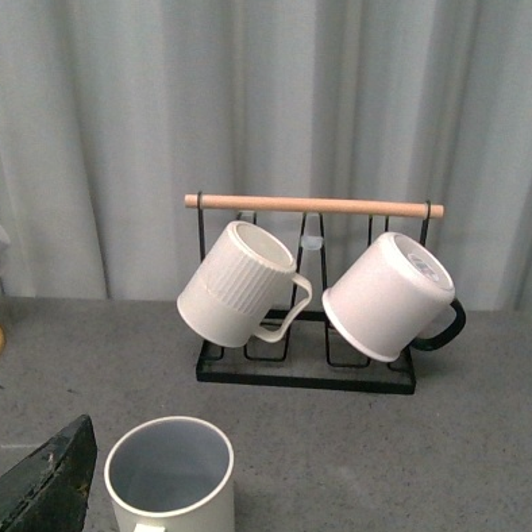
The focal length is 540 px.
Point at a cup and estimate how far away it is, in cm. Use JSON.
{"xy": [169, 470], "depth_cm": 40.1}
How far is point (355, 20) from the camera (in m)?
0.554
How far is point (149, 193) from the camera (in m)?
0.633
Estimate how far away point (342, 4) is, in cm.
54.0
